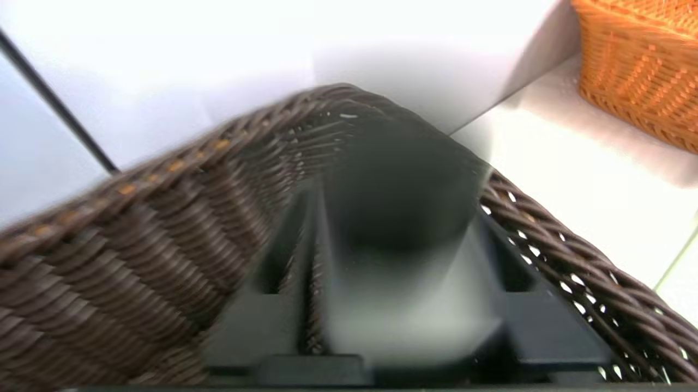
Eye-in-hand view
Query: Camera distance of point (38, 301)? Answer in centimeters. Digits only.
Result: 14.2
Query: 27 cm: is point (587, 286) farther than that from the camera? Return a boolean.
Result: false
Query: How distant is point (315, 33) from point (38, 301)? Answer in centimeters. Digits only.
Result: 16.6
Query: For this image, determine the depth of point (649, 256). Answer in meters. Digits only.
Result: 0.228
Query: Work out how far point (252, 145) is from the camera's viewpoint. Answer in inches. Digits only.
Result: 6.5
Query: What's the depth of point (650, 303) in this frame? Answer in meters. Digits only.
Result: 0.114
